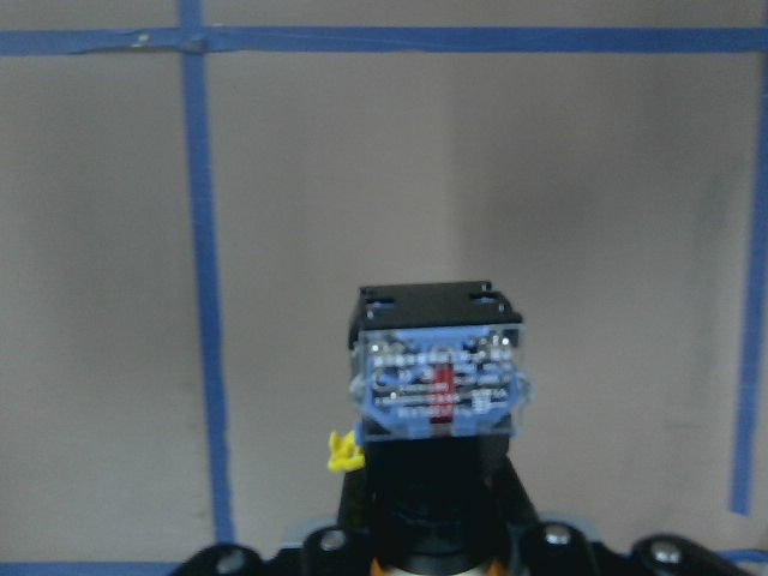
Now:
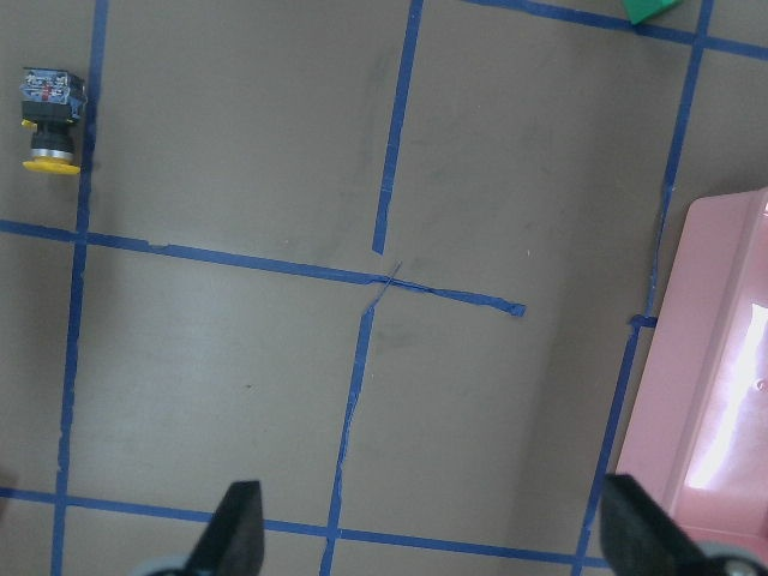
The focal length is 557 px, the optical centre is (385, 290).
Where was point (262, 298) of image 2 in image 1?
out of view
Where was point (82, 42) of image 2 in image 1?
[182, 249]
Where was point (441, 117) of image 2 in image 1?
out of view
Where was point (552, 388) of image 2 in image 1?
out of view
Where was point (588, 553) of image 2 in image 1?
out of view
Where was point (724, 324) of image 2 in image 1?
out of view
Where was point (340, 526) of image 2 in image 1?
out of view
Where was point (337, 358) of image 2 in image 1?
out of view
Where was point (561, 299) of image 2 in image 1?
out of view
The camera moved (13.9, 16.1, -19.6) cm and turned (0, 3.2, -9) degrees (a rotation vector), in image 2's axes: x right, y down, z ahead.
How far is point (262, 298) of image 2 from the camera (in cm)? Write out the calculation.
In image 1: out of view, so can't triangulate
Estimated depth ≈ 47.0 cm
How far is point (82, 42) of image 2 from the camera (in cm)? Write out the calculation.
In image 1: (182, 249)
Lens distortion: small
Without the rotation = (182, 249) rotated by (0, -3.2, 9) degrees = (155, 214)
Disparity in y = 214 - 42 = 172 px
Pixels from centre = 214 - 290 = -76 px
Depth = (focal length · move down - pixels from centre · move ahead) / disparity = (557 · 16.1 - (-76) · (-19.6)) / 172 = (8967.7 - 1489.6) / 172 = 7478.1 / 172 = 43.5 cm
